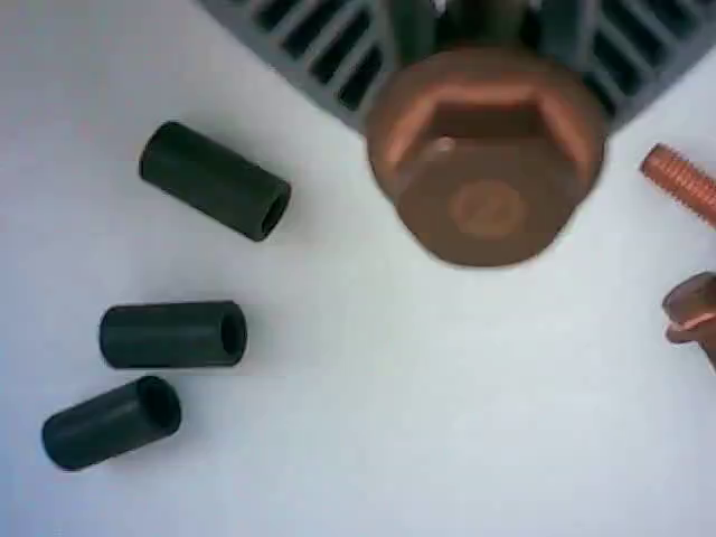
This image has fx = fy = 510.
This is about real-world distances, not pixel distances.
Calculate the distance from the spot at x=30, y=443 to the spot at x=88, y=429. Answer: ~40 millimetres.
Depth of the spot at x=30, y=443 from the viewer? Answer: ~220 millimetres.
Please give distance of the spot at x=217, y=512 from the spot at x=111, y=407. Answer: ~72 millimetres.
